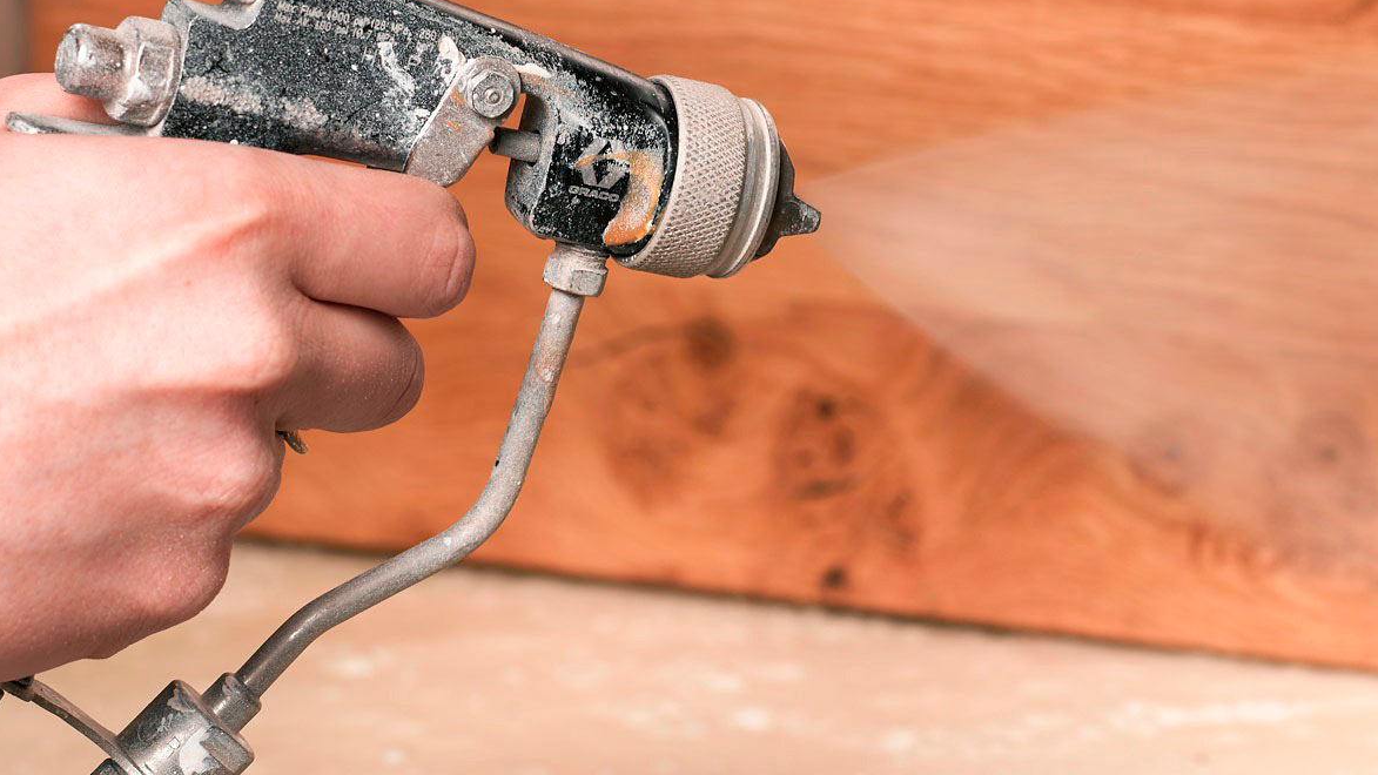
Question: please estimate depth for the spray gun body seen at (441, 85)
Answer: Its depth is about 48.7cm.

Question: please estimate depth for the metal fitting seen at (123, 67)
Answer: Its depth is about 46.1cm.

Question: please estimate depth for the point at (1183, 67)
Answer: Its depth is about 69.3cm.

